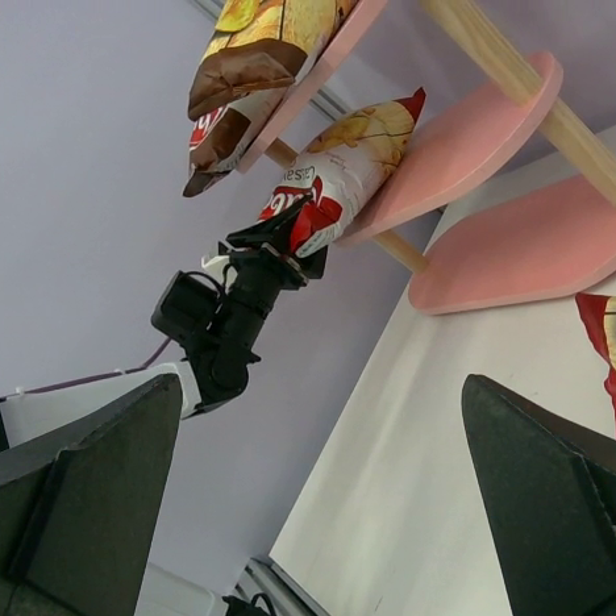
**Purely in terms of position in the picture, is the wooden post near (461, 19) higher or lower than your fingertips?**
higher

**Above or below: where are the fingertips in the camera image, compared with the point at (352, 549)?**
above

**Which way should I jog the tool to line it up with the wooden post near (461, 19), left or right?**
right

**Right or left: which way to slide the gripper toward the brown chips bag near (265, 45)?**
left

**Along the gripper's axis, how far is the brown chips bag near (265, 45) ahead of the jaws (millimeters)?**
approximately 360 millimeters

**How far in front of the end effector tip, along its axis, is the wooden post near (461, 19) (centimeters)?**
approximately 38.1 centimeters

